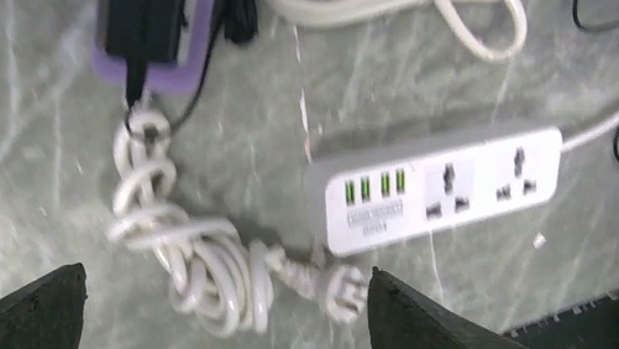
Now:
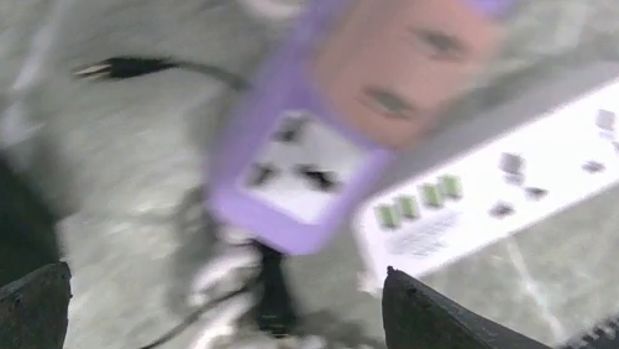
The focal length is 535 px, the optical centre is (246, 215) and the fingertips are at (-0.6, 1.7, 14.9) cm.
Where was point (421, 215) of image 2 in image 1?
[376, 199]
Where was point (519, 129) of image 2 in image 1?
[459, 149]
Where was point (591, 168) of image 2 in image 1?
[501, 194]
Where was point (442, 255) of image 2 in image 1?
[383, 236]
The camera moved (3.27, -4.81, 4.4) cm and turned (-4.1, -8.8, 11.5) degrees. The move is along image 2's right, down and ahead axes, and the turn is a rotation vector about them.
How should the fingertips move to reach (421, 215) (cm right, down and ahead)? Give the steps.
In image 1: (376, 199)
Lens distortion: small
Without the rotation = (376, 199) rotated by (4.1, 8.8, -11.5) degrees = (458, 123)
Parallax in y = 123 - 215 = -92 px
Pixels from centre = 123 - 215 = -92 px
Depth = (focal length * move down - pixels from centre * move ahead) / parallax = (535 * (-4.81) - (-92) * 4.4) / (-92) = (-2573.35 - (-404.8)) / (-92) = -2168.55 / (-92) = 23.6 cm
Right of the camera = (x - centre x) * depth / focal length = (421 - 246) * 23.6 / 535 = 7.7 cm
Down from the camera = (y - centre y) * depth / focal length = (215 - 215) * 23.6 / 535 = 0.0 cm
From the fingertips = (right, down, depth) - fingertips = (7.7, 0.0, 23.6) - (-0.6, 1.7, 14.9) = (8.3, -1.7, 8.7) cm
Between the fingers? no
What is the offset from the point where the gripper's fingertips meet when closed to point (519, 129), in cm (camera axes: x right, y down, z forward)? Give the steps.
In image 1: (459, 149)
Lens distortion: small
Without the rotation = (459, 149) rotated by (4.1, 8.8, -11.5) degrees = (541, 49)
Parallax in y = 49 - 129 = -80 px
Pixels from centre = 49 - 215 = -166 px
Depth = (focal length * move down - pixels from centre * move ahead) / parallax = (535 * (-4.81) - (-166) * 4.4) / (-80) = (-2573.35 - (-730.4)) / (-80) = -1842.95 / (-80) = 23.0 cm
Right of the camera = (x - centre x) * depth / focal length = (519 - 246) * 23.0 / 535 = 11.7 cm
Down from the camera = (y - centre y) * depth / focal length = (129 - 215) * 23.0 / 535 = -3.7 cm
From the fingertips = (right, down, depth) - fingertips = (11.7, -3.7, 23.0) - (-0.6, 1.7, 14.9) = (12.3, -5.4, 8.1) cm
Between the fingers? no
